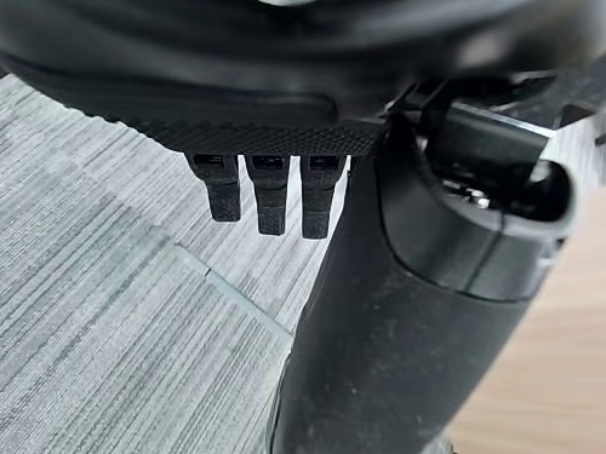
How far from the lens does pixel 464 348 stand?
0.070 metres

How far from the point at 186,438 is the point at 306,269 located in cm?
37.8

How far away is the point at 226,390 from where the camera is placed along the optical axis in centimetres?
65.7

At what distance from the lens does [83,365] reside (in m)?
0.546

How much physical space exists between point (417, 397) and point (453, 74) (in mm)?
63

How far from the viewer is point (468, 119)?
0.193 feet

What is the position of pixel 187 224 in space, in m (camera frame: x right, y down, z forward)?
(-0.212, -0.005, 0.681)

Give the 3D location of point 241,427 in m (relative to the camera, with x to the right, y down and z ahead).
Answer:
(-0.107, 0.353, 0.659)

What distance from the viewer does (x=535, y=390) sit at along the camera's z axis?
70.6 cm

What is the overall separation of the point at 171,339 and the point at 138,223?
0.668 ft

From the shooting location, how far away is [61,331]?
0.541m

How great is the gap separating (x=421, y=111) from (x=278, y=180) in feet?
0.245

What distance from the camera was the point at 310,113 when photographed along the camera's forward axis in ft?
0.200

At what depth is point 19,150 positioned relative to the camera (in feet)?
1.844

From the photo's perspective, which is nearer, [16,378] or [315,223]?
[315,223]

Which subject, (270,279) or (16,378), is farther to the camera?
(270,279)

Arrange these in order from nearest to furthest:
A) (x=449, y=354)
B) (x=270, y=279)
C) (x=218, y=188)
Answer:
(x=449, y=354), (x=218, y=188), (x=270, y=279)

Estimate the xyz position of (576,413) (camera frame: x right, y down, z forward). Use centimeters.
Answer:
(49.1, 33.5, 67.1)

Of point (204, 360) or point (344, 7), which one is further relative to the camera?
point (204, 360)

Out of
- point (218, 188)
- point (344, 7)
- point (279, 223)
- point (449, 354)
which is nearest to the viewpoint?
point (344, 7)

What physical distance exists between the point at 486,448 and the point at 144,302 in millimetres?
801

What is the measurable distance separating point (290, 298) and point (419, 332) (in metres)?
0.715

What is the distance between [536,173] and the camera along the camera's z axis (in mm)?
65
